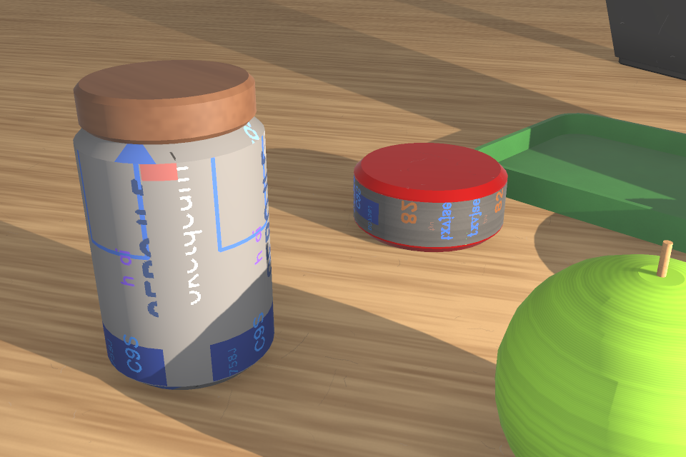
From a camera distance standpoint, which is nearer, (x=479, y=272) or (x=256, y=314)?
(x=256, y=314)

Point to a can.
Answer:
(429,196)

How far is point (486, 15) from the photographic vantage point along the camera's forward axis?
1097 millimetres

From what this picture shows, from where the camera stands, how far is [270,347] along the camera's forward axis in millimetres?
309

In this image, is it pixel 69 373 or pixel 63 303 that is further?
pixel 63 303

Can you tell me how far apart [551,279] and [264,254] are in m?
0.109

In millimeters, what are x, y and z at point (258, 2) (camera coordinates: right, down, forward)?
(-140, -374, 1220)

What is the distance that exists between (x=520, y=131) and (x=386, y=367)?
10.93 inches

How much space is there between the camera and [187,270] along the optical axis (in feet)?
0.838

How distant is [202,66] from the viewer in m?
0.276

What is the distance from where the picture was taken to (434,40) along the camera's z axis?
921 mm

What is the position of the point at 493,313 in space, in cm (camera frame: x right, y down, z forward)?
(6.8, 3.9, 33.3)

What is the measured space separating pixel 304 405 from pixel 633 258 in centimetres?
12.9

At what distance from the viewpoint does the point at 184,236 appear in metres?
0.250

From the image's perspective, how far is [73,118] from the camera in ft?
2.009

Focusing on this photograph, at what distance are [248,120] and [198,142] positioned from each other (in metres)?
0.022

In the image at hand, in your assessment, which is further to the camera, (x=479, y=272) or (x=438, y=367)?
(x=479, y=272)

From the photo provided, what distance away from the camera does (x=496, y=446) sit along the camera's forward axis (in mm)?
254
